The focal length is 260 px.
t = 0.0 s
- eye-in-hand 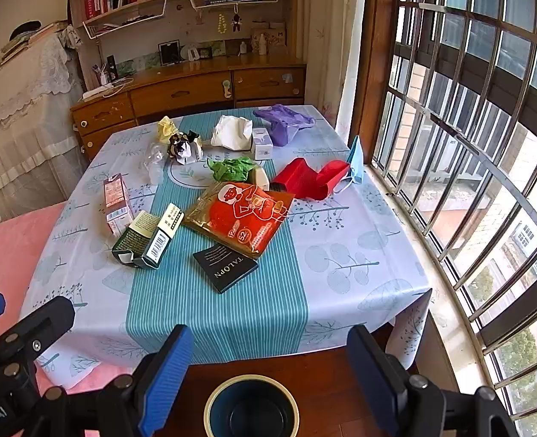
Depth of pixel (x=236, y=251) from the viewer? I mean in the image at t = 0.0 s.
34.5 centimeters
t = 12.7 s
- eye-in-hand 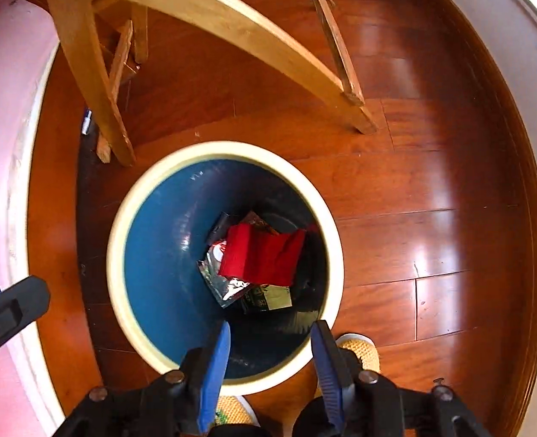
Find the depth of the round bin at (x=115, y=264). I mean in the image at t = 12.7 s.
24.7 centimeters
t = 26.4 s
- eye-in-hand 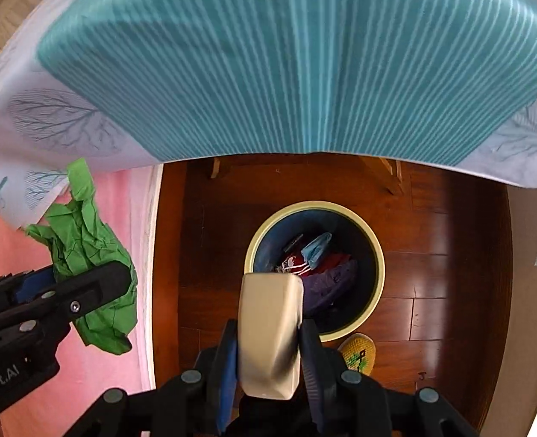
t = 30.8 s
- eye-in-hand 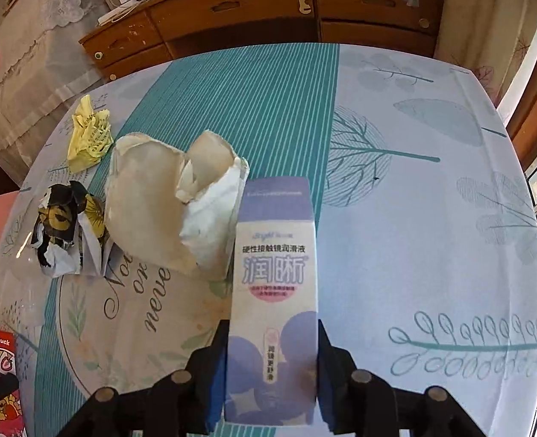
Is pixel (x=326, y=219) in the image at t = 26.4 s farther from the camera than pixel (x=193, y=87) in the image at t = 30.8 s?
yes
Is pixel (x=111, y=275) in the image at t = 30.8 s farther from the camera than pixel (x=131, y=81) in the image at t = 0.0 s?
no
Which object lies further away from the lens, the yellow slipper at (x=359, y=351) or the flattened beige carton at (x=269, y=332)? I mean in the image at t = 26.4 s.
the yellow slipper
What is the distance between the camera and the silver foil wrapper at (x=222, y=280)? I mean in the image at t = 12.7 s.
40.3 centimeters
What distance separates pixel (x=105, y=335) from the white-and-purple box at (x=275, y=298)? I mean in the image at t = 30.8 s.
13.9 centimeters
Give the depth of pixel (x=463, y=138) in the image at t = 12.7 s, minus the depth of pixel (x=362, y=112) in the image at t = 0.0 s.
-57.6 centimeters
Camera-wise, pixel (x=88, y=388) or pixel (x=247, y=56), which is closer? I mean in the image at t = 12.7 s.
pixel (x=88, y=388)
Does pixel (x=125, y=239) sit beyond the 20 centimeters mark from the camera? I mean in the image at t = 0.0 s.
yes
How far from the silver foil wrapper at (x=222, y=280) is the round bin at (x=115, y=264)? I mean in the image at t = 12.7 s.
19.0 centimeters
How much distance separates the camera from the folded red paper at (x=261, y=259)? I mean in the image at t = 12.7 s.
40.5 centimeters
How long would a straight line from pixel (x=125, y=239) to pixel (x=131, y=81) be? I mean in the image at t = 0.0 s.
119.6 centimeters
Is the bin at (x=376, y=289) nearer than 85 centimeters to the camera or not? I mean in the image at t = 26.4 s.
yes
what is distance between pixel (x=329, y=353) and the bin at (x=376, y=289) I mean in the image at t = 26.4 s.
35.4 centimeters
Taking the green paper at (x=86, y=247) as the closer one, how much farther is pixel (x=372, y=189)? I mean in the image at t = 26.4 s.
55.4 centimeters
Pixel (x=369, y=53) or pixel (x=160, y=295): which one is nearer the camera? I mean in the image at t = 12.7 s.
pixel (x=160, y=295)
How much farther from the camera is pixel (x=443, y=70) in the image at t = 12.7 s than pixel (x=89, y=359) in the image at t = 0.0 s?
10.9 centimeters
